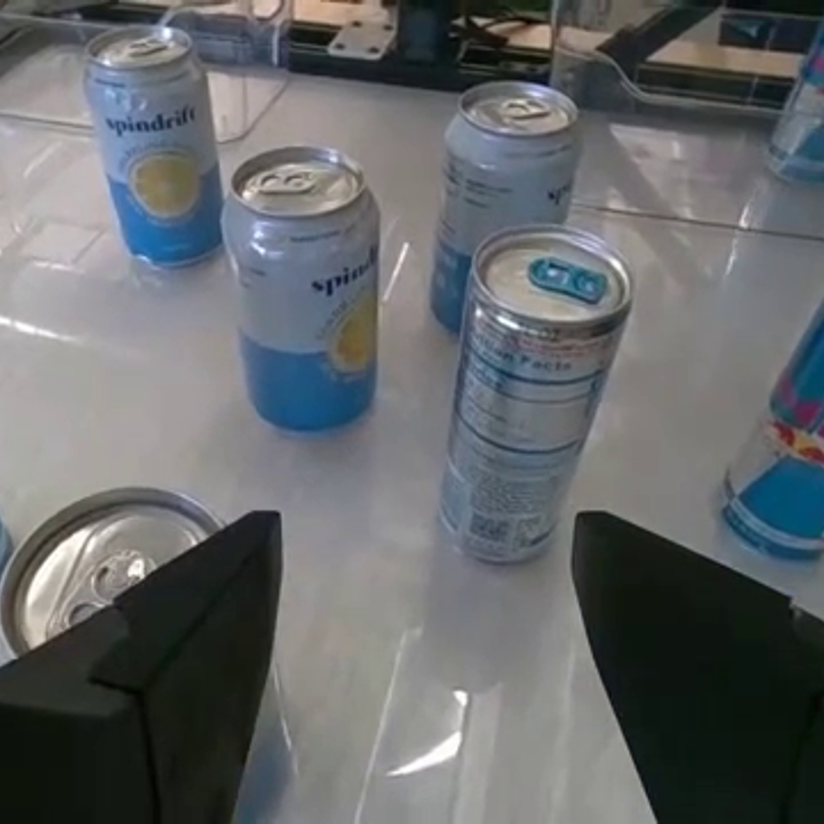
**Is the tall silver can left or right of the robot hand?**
right

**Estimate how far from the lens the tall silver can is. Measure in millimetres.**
The depth is 246mm.

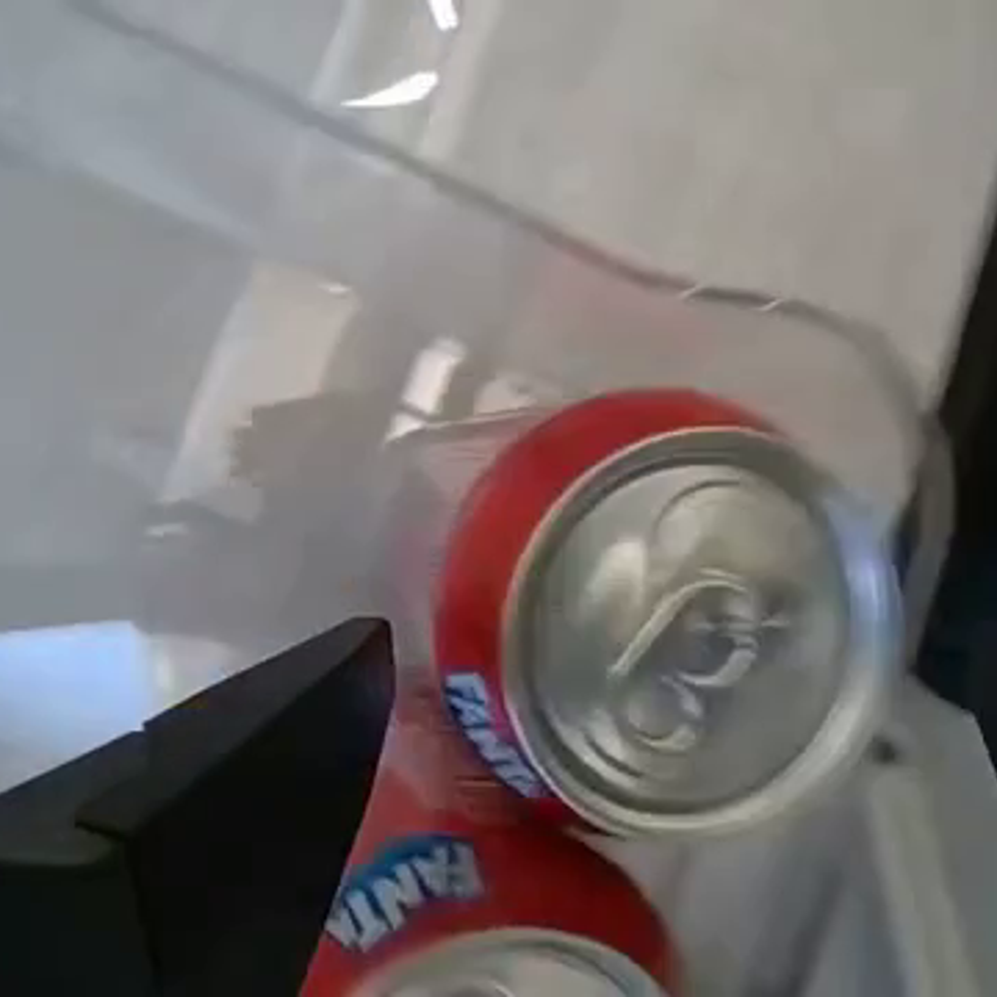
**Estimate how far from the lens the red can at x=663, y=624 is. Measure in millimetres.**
The depth is 123mm.

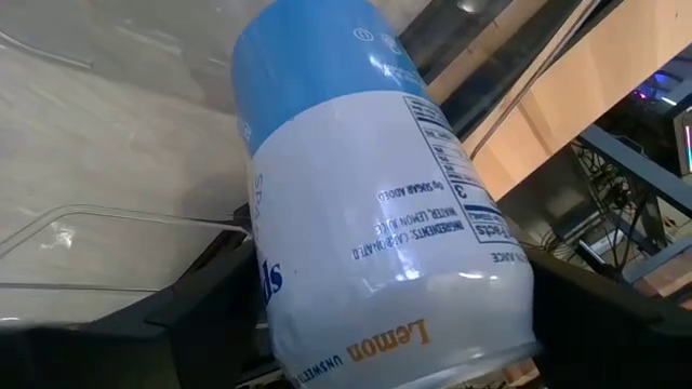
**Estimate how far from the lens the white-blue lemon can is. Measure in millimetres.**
The depth is 73mm.

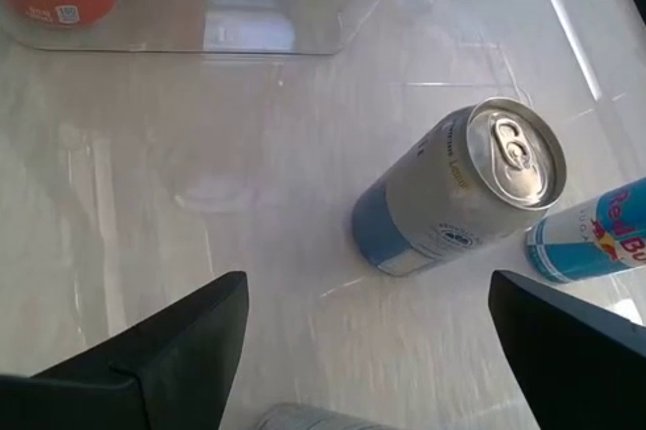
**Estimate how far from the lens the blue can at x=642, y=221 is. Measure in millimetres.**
The depth is 244mm.

